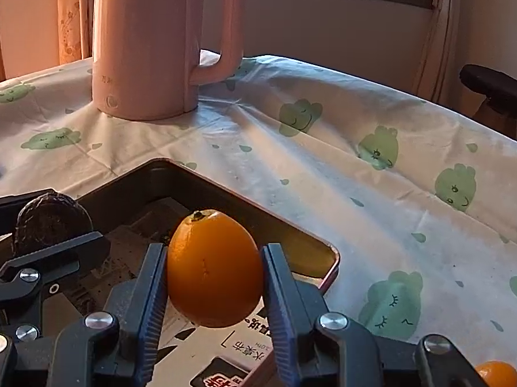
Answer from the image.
Input: Hey, how wide's the orange located at x=215, y=278 in metres?
Output: 0.030
Input: The dark wrinkled fruit located at x=52, y=218 to the orange located at x=215, y=278, how far in metres?
Output: 0.089
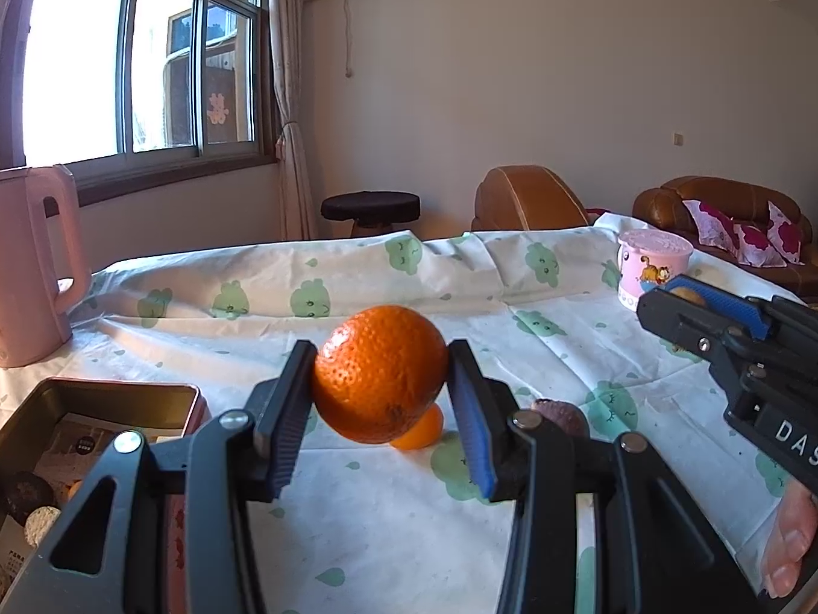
Input: Hey, how wide's the big orange located at x=383, y=367 in metres?
Output: 0.034
Input: The dark purple fruit located at x=566, y=416 to the small orange fruit located at x=426, y=432, how far in metres?
Output: 0.084
